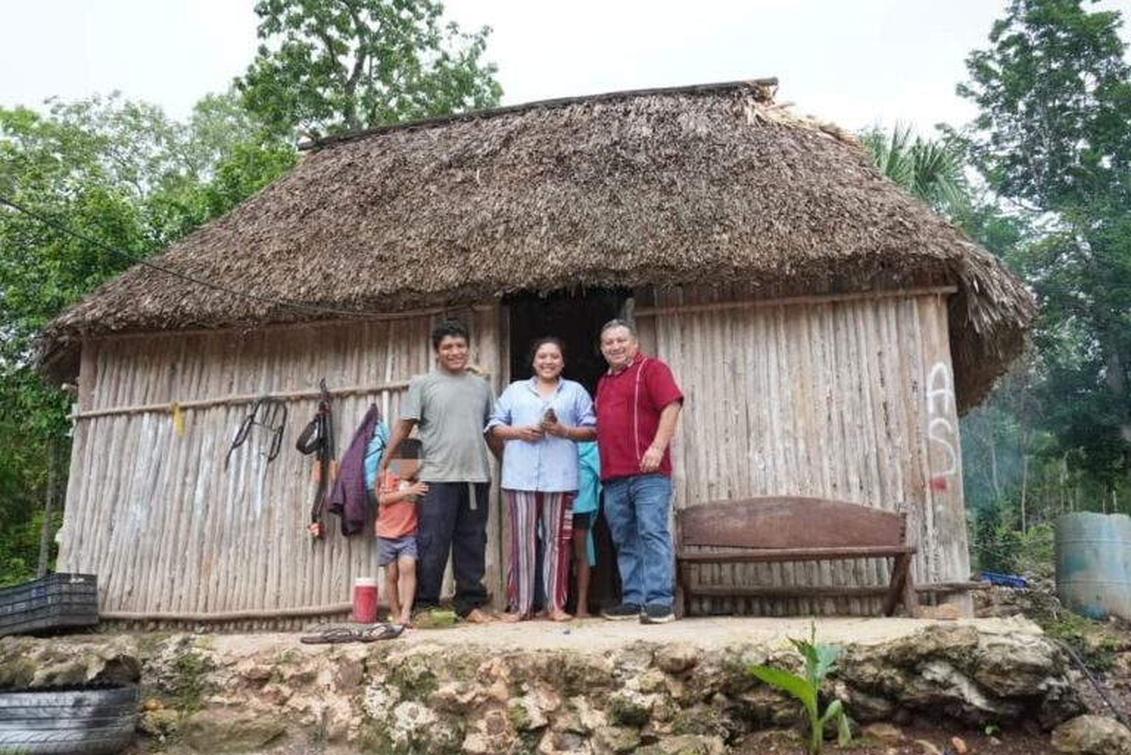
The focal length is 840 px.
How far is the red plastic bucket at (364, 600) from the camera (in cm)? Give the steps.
Edges: (365, 576), (364, 624)
True size ≈ 28.2 cm
Size in pixels = sqrt((365 - 364)^2 + (624 - 576)^2) = 48 px
Depth = focal length * true size / size in pixels = 840 * 28.2 / 48 = 493.5 cm
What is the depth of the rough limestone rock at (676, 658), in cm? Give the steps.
Edges: (654, 659), (698, 659)
True size ≈ 19.2 cm
Size in pixels = 698 - 654 = 44 px
Depth = focal length * true size / size in pixels = 840 * 19.2 / 44 = 366.5 cm
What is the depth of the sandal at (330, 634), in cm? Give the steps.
Edges: (299, 637), (353, 633)
True size ≈ 27.6 cm
Size in pixels = sqrt((353 - 299)^2 + (637 - 633)^2) = 54 px
Depth = focal length * true size / size in pixels = 840 * 27.6 / 54 = 429.3 cm
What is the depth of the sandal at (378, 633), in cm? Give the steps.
Edges: (359, 635), (405, 628)
True size ≈ 23.8 cm
Size in pixels = sqrt((405 - 359)^2 + (635 - 628)^2) = 47 px
Depth = focal length * true size / size in pixels = 840 * 23.8 / 47 = 425.4 cm
